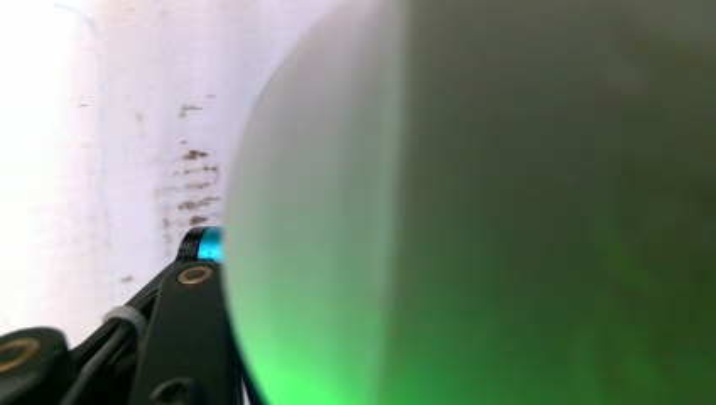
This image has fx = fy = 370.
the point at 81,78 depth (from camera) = 255 mm
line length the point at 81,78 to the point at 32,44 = 41 mm
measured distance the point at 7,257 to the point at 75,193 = 60 mm
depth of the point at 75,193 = 249 mm
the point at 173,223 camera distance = 251 mm
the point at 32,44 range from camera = 254 mm
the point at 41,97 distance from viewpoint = 252 mm
